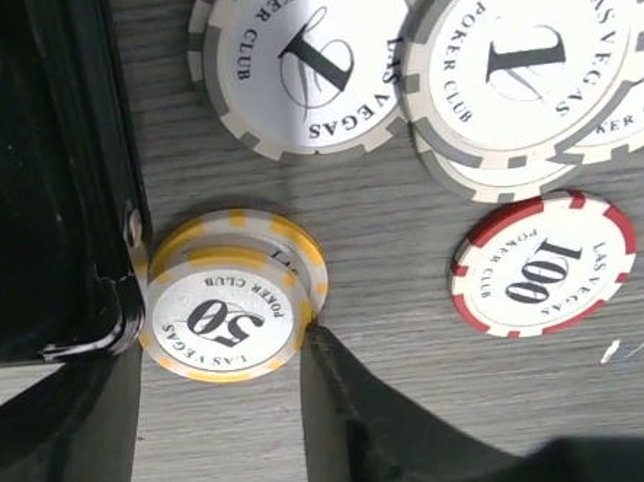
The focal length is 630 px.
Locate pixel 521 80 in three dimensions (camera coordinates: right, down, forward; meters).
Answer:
(0.032, -0.026, 0.111)

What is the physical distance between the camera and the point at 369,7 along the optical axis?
0.103 m

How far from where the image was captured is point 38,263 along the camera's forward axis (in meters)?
0.099

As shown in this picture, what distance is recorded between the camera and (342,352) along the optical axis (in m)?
0.122

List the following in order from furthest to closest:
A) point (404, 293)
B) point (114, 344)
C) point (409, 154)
point (404, 293)
point (409, 154)
point (114, 344)

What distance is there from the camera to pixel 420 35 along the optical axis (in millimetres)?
104

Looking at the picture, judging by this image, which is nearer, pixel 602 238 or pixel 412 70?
pixel 412 70

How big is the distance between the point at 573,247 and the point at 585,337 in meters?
0.035

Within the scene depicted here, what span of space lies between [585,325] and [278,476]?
0.096 meters

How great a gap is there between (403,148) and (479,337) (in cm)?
6.0

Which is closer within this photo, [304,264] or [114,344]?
[114,344]

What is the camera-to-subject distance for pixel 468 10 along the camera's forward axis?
4.02 inches

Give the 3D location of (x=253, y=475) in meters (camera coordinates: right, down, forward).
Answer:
(-0.021, 0.071, 0.187)

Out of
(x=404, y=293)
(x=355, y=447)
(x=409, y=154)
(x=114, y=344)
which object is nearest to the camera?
(x=355, y=447)

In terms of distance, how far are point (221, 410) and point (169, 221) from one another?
0.064 m

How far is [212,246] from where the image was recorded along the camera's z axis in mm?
128

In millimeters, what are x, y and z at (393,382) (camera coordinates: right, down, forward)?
(18, 38, 169)

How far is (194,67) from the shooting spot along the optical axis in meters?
0.107

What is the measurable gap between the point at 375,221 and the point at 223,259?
0.034 meters

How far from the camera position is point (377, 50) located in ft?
0.352

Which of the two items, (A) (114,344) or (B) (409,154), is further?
(B) (409,154)

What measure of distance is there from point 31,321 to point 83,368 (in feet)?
0.052

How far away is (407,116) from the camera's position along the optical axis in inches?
4.44
